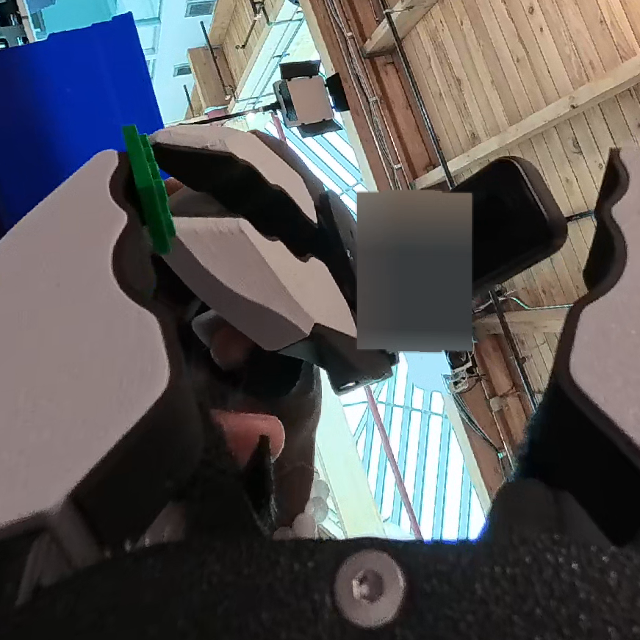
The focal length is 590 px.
* **depth reading for the point at (314,602):** 2.2 inches
* **the point at (63,65) distance to camera:** 14.1 inches
* **excess range of the point at (500,358) relative to the point at (9,508):** 172.0 inches
